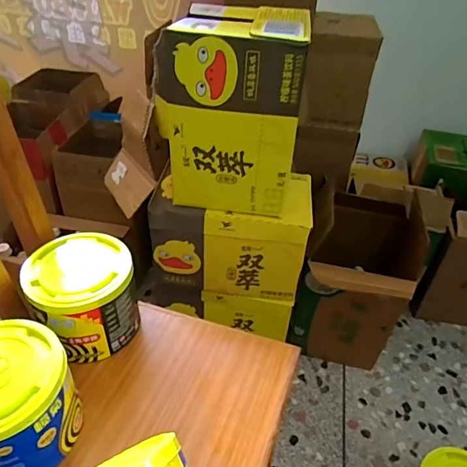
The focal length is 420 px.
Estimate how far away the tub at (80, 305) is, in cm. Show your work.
Edges: (80, 232), (80, 362)
Physical size ≈ 17.7 cm
Size in the image = 362 - 232 = 130 px
Depth = focal length · physical size / size in the image = 420 · 17.7 / 130 = 57.2 cm
